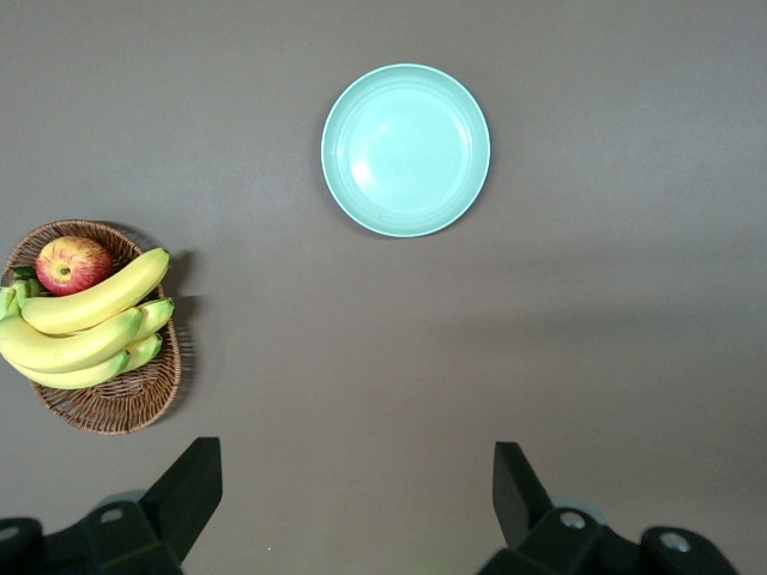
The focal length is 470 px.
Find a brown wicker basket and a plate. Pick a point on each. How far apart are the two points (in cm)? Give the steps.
Brown wicker basket: pixel (126, 404), depth ~ 61.8 cm
Plate: pixel (405, 137), depth ~ 56.4 cm
Gap in the image plane ~ 50.3 cm
Depth gap = 61.8 - 56.4 = 5.4 cm
Distance = sqrt(gap in the image plane**2 + depth gap**2) = sqrt(50.3**2 + 5.4**2) = 50.6 cm
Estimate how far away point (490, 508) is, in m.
0.65
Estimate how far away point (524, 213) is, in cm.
58.0
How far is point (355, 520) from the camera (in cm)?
65.3
